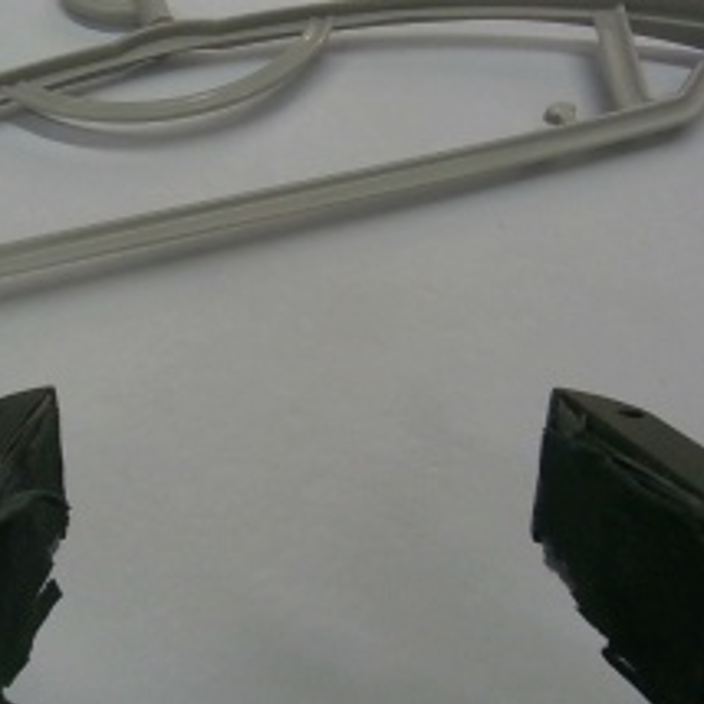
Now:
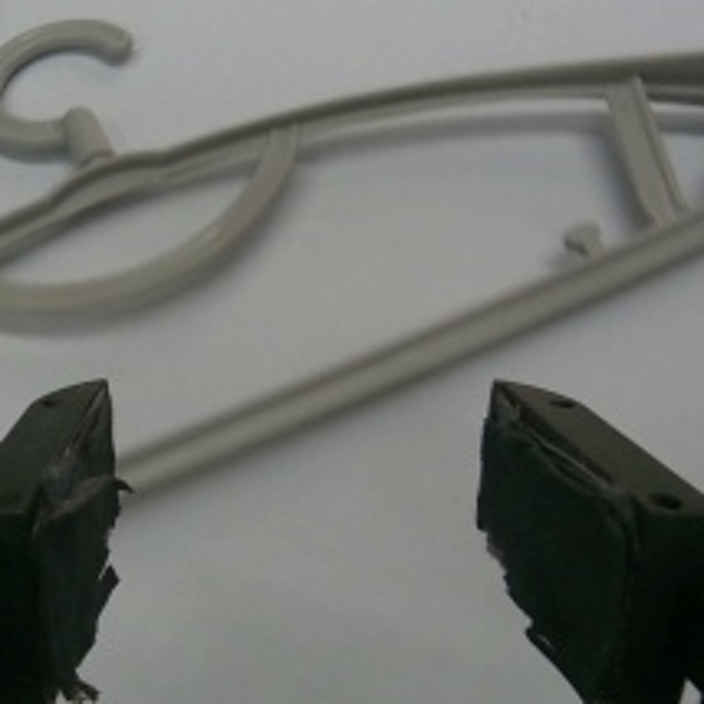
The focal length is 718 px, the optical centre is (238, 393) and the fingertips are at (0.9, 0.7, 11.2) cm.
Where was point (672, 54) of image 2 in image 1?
out of view
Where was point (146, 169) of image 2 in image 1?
[202, 36]
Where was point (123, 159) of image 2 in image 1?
[182, 24]
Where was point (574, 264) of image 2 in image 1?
[548, 129]
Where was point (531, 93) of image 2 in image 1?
[530, 11]
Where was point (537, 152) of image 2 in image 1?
[530, 59]
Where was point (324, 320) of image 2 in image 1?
[333, 157]
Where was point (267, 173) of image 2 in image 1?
[302, 43]
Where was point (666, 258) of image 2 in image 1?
[628, 134]
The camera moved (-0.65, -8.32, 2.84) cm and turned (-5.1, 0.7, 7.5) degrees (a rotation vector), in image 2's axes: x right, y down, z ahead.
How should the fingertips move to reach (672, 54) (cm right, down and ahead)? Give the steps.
Same point in image 1: out of view, so can't triangulate
Depth by eye ≈ 21.0 cm
Right of the camera ≈ 12.8 cm
Down from the camera ≈ -10.1 cm
From the fingertips = (right, down, depth) - fingertips = (12.8, -10.1, 21.0) - (0.9, 0.7, 11.2) = (11.9, -10.8, 9.8) cm
Between the fingers? no
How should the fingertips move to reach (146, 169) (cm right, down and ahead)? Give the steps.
Same point in image 1: (202, 36)
Lens distortion: small
Without the rotation = (202, 36) rotated by (5.1, -0.7, -7.5) degrees = (138, -39)
Shift in y = -39 - 169 = -208 px
Pixels from centre = -39 - 393 = -432 px
Depth = (focal length × move down - pixels from centre × move ahead) / shift = (718 × (-8.32) - (-432) × 2.84) / (-208) = (-5973.76 - (-1226.88)) / (-208) = -4746.88 / (-208) = 22.8 cm
Right of the camera = (x - centre x) × depth / focal length = (146 - 238) × 22.8 / 718 = -2.9 cm
Down from the camera = (y - centre y) × depth / focal length = (169 - 393) × 22.8 / 718 = -7.1 cm
From the fingertips = (right, down, depth) - fingertips = (-2.9, -7.1, 22.8) - (0.9, 0.7, 11.2) = (-3.8, -7.8, 11.6) cm
Between the fingers? no
